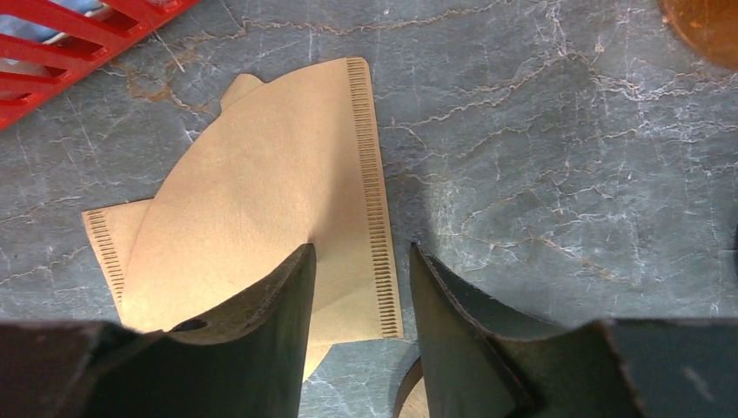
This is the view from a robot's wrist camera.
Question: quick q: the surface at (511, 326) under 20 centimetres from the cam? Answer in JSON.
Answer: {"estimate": true}

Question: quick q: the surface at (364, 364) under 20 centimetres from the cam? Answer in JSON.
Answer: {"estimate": true}

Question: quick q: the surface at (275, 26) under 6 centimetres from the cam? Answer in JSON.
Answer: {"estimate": false}

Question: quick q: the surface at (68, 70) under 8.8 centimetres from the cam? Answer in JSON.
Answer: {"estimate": false}

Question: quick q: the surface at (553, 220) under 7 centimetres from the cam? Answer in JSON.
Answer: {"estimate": false}

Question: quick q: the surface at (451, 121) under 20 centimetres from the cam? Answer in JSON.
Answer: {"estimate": true}

